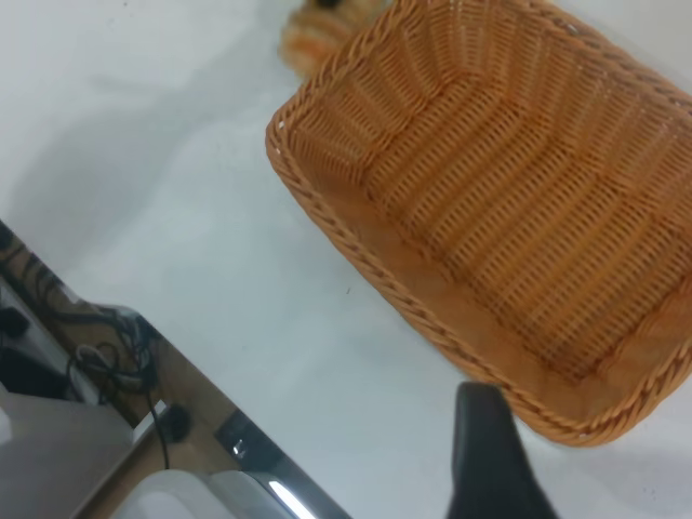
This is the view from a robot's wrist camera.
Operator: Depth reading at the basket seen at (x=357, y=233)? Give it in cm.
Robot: 42.2 centimetres
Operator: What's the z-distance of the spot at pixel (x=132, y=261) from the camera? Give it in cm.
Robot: 55.7 centimetres
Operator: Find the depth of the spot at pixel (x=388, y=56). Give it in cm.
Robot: 46.2 centimetres
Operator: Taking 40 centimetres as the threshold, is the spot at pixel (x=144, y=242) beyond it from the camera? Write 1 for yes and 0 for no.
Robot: 1
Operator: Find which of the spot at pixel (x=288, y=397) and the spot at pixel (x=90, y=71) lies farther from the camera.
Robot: the spot at pixel (x=90, y=71)
